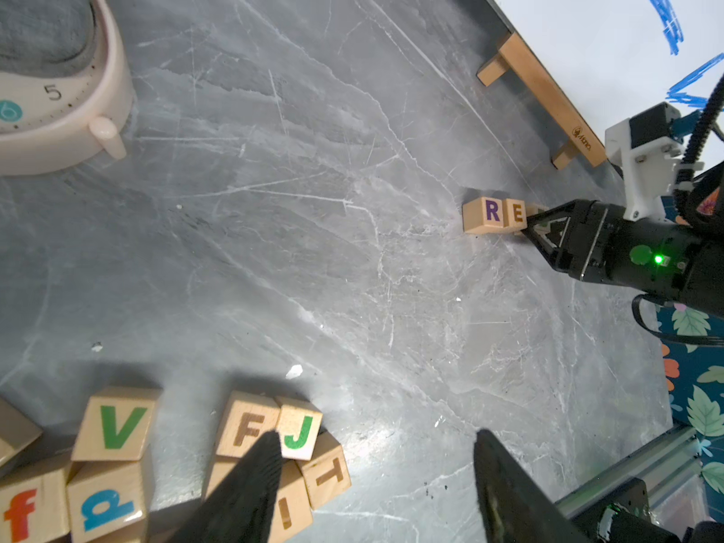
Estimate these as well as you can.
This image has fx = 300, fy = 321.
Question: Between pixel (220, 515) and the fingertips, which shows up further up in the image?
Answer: the fingertips

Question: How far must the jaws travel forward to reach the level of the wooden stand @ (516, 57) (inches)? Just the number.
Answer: 13.3

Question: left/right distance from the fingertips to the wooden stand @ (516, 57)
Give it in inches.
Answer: right 5.8

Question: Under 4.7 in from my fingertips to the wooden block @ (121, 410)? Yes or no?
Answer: no

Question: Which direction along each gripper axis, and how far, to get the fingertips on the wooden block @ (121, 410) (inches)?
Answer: left 5.4; down 1.7; forward 2.0

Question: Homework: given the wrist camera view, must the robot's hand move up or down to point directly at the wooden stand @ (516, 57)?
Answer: up

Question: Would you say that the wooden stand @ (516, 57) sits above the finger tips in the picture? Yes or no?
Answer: yes

